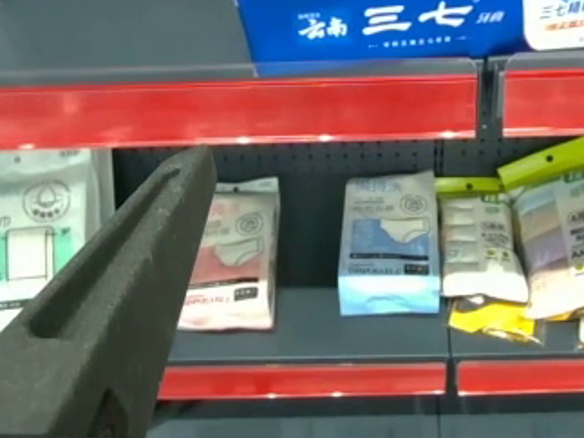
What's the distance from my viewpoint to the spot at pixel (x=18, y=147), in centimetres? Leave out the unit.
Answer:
39.1
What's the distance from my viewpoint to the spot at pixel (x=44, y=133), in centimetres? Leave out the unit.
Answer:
38.0
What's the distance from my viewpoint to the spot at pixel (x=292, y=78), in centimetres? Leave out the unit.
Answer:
33.2
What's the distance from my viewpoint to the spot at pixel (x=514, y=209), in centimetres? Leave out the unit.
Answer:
71.0
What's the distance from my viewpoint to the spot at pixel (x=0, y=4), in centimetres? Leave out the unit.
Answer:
43.0
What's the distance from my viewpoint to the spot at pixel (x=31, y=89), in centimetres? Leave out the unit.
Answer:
36.6
